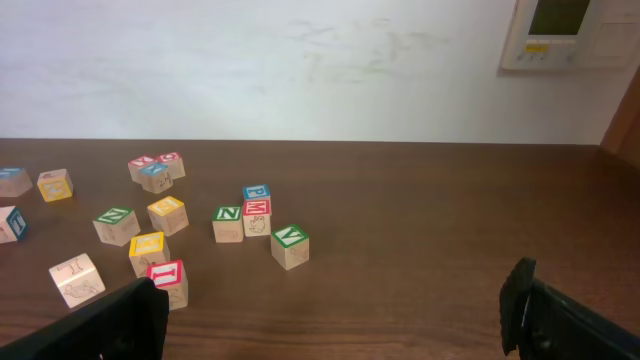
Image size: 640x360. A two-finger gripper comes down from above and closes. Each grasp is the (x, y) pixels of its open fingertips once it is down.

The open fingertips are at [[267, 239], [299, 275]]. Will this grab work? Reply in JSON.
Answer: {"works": true}

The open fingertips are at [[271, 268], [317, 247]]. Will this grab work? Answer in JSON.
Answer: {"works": true}

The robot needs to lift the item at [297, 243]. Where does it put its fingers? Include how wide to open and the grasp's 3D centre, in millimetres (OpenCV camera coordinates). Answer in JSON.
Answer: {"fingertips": [[268, 262], [311, 243]], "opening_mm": 53, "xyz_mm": [-28, 78, 344]}

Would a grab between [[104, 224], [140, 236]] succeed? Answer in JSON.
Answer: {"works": true}

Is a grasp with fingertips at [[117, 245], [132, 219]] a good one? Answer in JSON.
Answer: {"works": true}

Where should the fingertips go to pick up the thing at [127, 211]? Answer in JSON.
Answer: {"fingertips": [[90, 227], [145, 238]]}

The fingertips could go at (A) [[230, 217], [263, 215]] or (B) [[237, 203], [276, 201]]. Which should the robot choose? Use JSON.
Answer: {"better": "B", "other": "finger_hits_object"}

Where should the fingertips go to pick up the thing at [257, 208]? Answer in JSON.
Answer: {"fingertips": [[209, 222], [279, 213]]}

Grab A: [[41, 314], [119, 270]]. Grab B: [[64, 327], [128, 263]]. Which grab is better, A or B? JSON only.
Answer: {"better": "A", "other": "slips"}

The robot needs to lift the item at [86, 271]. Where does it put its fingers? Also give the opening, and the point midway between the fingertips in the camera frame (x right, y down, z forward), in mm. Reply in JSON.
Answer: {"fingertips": [[44, 322], [115, 260]], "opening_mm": 75, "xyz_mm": [-215, 101, 297]}

